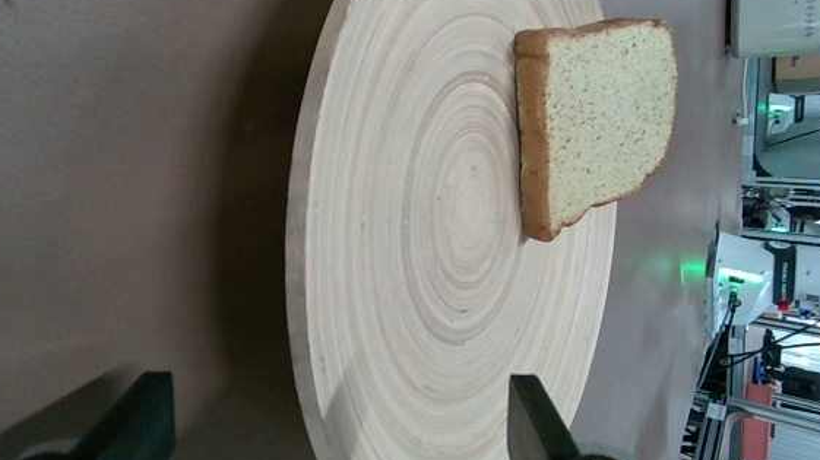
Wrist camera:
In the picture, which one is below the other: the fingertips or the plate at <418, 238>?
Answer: The fingertips.
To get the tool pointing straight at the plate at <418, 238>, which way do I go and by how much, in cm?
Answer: 2.7 cm right and 2.7 cm up.
